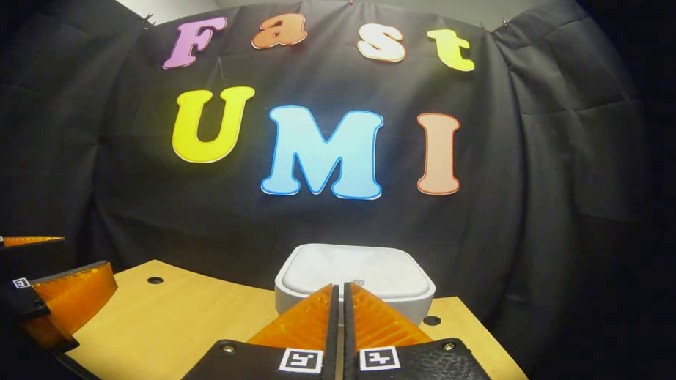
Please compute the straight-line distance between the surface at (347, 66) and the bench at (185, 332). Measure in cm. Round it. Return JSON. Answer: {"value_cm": 97}
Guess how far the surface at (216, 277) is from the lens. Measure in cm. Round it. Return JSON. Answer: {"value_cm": 66}
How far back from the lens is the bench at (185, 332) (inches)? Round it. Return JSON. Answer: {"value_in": 13}
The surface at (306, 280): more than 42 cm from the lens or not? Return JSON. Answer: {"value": false}
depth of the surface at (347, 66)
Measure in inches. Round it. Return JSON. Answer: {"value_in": 27}
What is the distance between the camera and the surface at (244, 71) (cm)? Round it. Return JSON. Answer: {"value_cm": 66}
